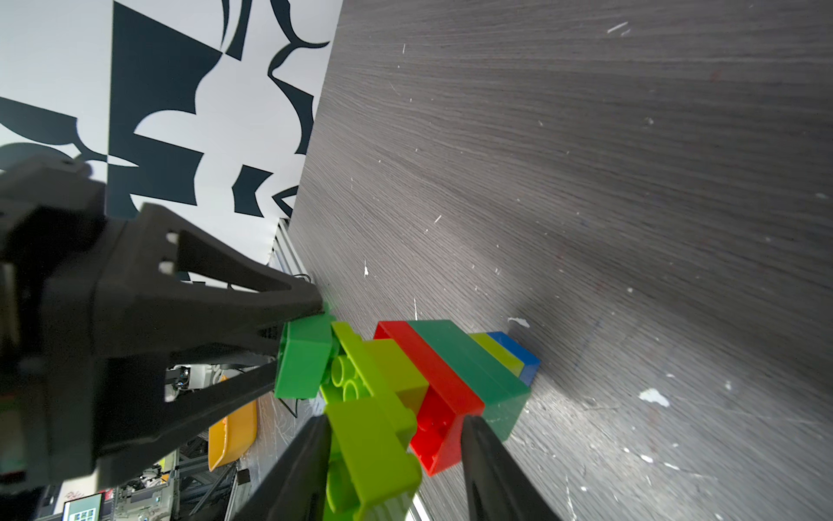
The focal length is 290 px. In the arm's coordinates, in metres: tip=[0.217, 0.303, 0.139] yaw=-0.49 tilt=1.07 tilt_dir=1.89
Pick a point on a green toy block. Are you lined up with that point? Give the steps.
Green toy block: at (406, 380)
Spot straight below the gripper: (403, 429)
Error right in the image ~ -0.022 m
Error up in the image ~ 0.009 m
Image right, in the arm's axes = (cos(yaw), sin(yaw)) = (cos(-0.49), sin(-0.49)) = (0.882, -0.471)
Image up, in the arm's axes = (-sin(yaw), cos(yaw)) = (0.471, 0.882)
Move = error right * image right + error up * image up = -0.022 * (0.882, -0.471) + 0.009 * (0.471, 0.882) = (-0.015, 0.018) m
New position = tip + move = (0.217, 0.303) + (-0.015, 0.018) = (0.202, 0.321) m
Length of the move = sqrt((-0.015)**2 + 0.018**2) = 0.023 m
Lined up (within 0.02 m)? 0.023 >= 0.02, so no
